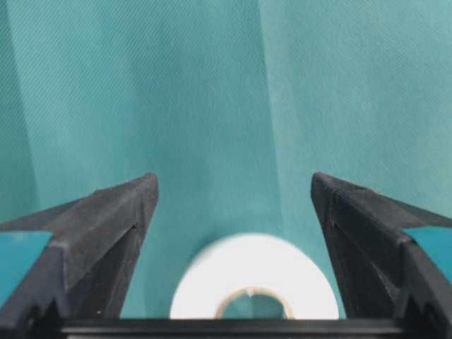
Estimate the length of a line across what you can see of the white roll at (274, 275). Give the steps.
Actual size ~ 6.2 cm
Endpoints: (184, 275), (324, 276)
Size in the image = sqrt((324 - 184)**2 + (276 - 275)**2) = 140 px
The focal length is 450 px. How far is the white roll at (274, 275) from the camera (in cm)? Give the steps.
Distance = focal length * actual size / size in the image = 450 * 6.2 / 140 = 19.9 cm
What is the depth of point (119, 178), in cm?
21.4
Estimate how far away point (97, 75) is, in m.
0.212
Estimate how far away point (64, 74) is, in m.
0.211
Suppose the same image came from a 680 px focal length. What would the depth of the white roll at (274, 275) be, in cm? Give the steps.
Distance = focal length * actual size / size in the image = 680 * 6.2 / 140 = 30.1 cm
